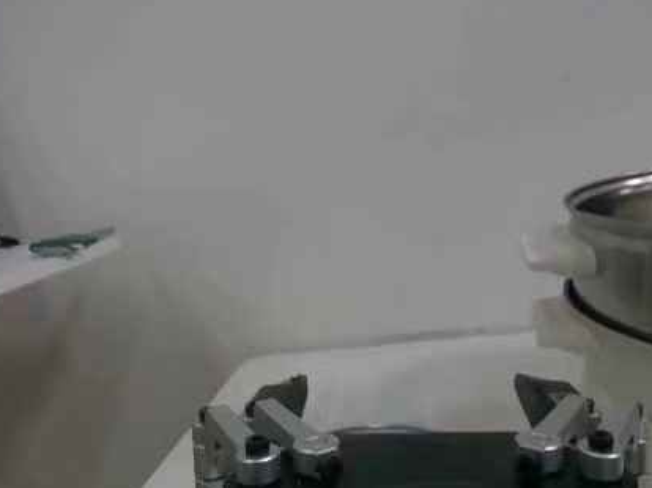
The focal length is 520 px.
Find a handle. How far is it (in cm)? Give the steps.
Location: (558, 252)
Edges: (526, 262), (591, 246)
Span in the image = sqrt((591 - 526)^2 + (262 - 246)^2) = 67 px
True span: about 4.4 cm
Depth = focal length * true span / span in the image = 520 * 4.4 / 67 = 34.1 cm
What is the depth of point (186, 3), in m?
0.654
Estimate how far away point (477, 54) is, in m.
0.628
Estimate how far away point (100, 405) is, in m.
0.834
